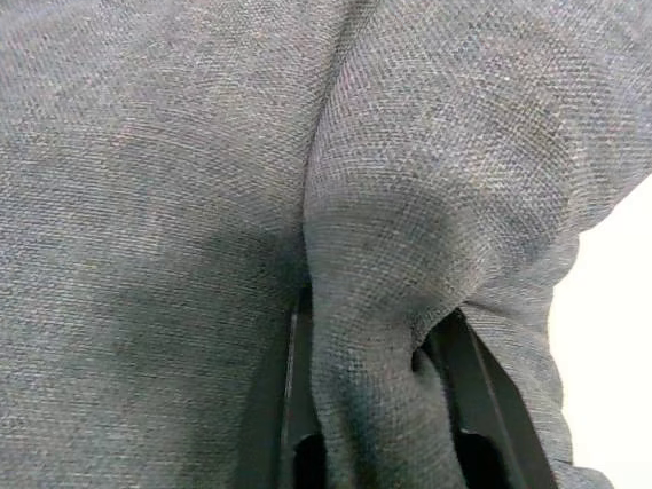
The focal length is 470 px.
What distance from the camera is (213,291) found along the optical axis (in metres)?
0.09

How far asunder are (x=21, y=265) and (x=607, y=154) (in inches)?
4.18

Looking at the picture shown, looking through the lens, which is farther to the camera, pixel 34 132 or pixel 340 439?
pixel 34 132

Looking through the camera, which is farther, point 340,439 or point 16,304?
point 16,304

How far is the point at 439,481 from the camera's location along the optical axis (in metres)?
0.06

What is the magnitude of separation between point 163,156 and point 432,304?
58 millimetres

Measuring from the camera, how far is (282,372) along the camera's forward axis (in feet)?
0.23

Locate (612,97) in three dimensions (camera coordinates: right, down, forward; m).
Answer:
(0.045, -0.023, 0.072)

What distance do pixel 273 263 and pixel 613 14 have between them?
7.3 centimetres

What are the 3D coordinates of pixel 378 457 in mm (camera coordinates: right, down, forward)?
(7, 29, 64)

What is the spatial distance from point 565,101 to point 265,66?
5.6 centimetres

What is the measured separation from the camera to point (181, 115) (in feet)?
0.30

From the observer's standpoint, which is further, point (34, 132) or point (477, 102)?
point (34, 132)

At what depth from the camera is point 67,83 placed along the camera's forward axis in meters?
0.09

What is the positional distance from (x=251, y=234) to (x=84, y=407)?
0.142 feet

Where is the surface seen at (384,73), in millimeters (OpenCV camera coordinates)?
(9, -27, 72)

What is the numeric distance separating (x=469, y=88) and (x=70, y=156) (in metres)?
0.07

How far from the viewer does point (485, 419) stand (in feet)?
0.21

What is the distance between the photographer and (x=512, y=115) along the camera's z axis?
0.07 m

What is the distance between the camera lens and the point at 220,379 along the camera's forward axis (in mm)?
92

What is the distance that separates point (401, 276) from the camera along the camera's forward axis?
2.63 inches
